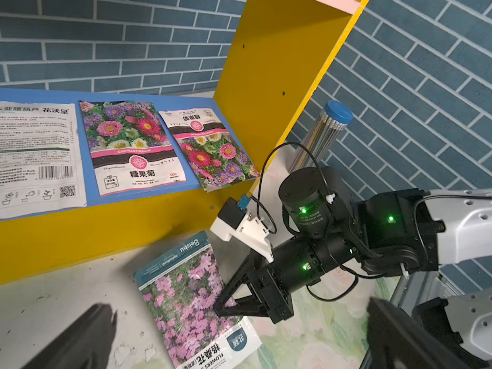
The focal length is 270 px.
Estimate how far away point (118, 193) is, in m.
0.33
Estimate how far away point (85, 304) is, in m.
0.36
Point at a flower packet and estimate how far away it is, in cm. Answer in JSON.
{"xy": [209, 342], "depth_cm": 36.8}
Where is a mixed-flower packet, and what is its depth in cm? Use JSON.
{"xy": [135, 161], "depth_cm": 37.0}
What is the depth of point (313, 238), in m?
0.30
